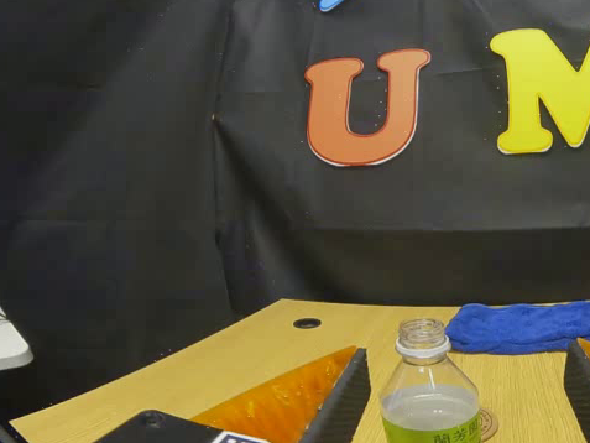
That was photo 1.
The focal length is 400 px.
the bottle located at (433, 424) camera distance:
6.6 in
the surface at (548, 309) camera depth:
20.7 in
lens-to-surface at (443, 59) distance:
28.4 in
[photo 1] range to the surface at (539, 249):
24.4 in
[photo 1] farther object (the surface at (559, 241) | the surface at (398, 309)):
the surface at (398, 309)
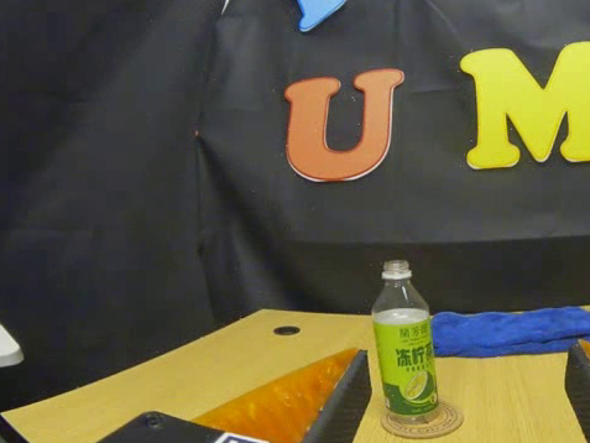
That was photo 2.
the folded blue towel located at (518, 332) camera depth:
20.3 in
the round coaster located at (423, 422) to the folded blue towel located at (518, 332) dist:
10.8 in
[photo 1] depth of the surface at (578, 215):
22.6 in
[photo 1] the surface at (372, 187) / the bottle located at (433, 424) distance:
26.5 in
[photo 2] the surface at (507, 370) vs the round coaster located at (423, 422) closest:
the round coaster located at (423, 422)
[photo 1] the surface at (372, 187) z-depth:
31.6 in
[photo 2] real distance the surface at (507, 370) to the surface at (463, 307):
11.7 in
